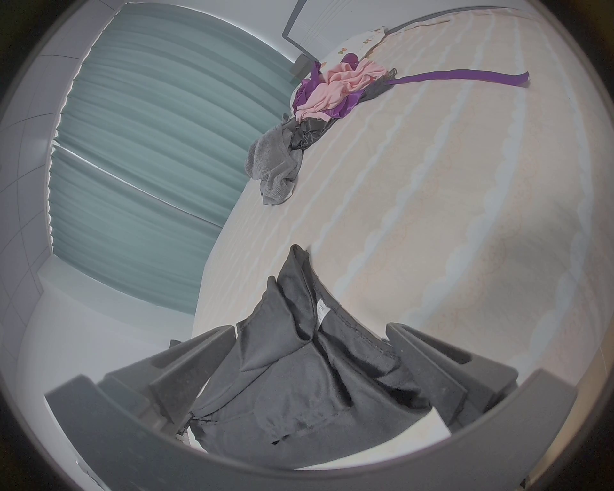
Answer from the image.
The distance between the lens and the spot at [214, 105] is 100.4 cm.
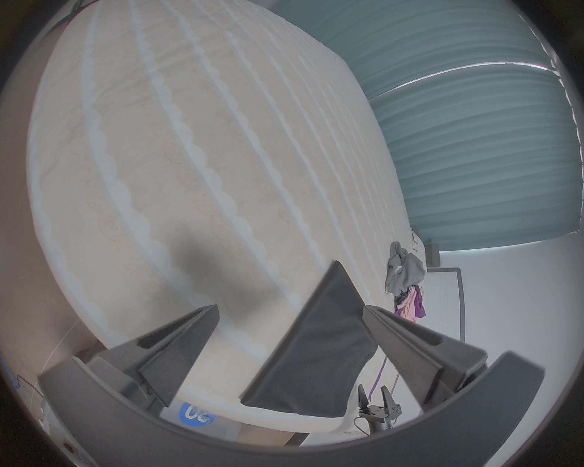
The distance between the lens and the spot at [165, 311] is 9.8 cm.
